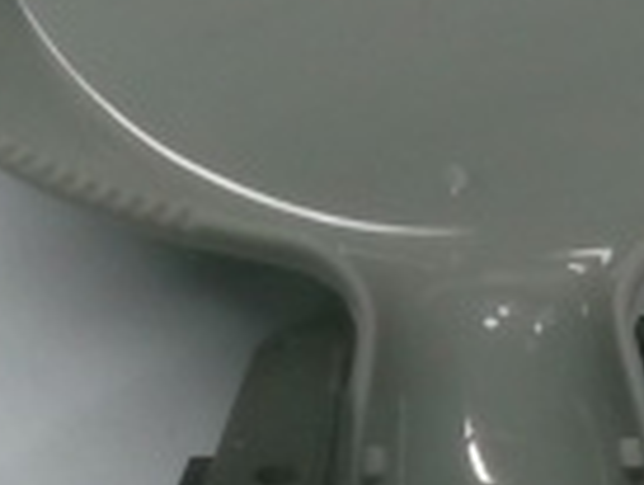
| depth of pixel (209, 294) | 13.0 cm |
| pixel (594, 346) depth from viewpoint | 10.2 cm |
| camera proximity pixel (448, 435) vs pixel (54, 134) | pixel (448, 435) |
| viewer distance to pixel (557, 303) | 10.3 cm |
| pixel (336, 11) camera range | 16.5 cm |
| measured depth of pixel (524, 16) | 16.2 cm |
